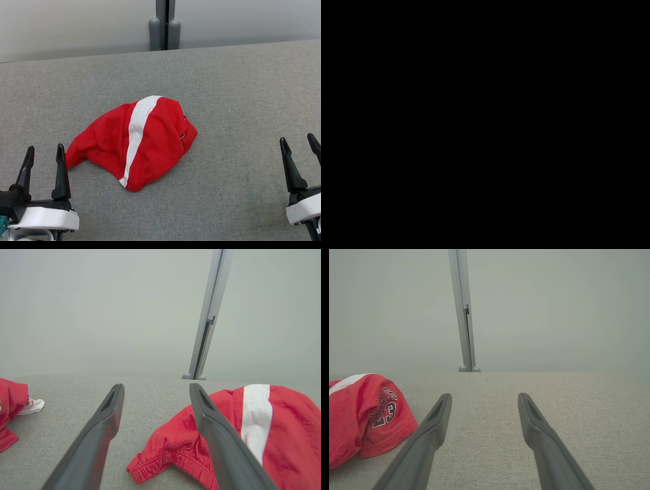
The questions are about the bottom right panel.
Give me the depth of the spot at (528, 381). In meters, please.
0.400 m.
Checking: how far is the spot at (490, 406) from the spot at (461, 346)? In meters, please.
0.482 m.
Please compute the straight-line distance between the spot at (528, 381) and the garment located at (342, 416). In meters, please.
0.350 m.
